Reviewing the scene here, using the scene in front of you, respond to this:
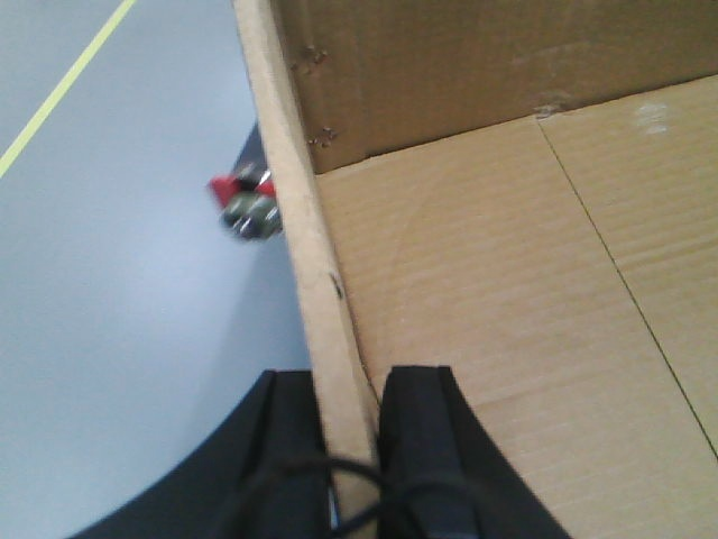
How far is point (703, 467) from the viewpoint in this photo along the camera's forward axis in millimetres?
252

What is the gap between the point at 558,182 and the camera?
323 mm

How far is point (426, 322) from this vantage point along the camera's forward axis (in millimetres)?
292

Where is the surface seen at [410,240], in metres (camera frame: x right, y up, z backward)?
(0.036, 0.002, -0.315)

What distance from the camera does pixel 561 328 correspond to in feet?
0.937

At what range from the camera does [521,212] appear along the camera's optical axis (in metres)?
0.318

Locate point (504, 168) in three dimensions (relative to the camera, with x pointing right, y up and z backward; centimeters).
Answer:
(9.4, 4.5, -32.9)

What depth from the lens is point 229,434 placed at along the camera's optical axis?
87 millimetres

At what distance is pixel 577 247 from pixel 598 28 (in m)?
0.116

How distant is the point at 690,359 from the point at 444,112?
7.03 inches

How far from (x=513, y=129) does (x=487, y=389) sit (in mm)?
159

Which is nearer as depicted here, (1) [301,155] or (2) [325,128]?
(1) [301,155]

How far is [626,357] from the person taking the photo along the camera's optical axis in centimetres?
27.7

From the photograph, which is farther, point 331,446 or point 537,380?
point 537,380

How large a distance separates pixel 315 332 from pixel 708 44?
332mm

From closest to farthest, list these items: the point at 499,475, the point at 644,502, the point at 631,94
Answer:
the point at 499,475 < the point at 644,502 < the point at 631,94

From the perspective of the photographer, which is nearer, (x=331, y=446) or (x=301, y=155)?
(x=331, y=446)

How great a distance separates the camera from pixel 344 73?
268 mm

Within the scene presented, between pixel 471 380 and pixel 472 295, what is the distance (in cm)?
4.6

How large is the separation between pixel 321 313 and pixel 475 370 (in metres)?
0.195

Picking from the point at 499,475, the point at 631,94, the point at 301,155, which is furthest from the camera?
the point at 631,94

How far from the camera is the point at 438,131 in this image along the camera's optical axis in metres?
0.335

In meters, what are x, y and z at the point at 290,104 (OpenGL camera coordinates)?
(-0.015, 0.037, -0.148)
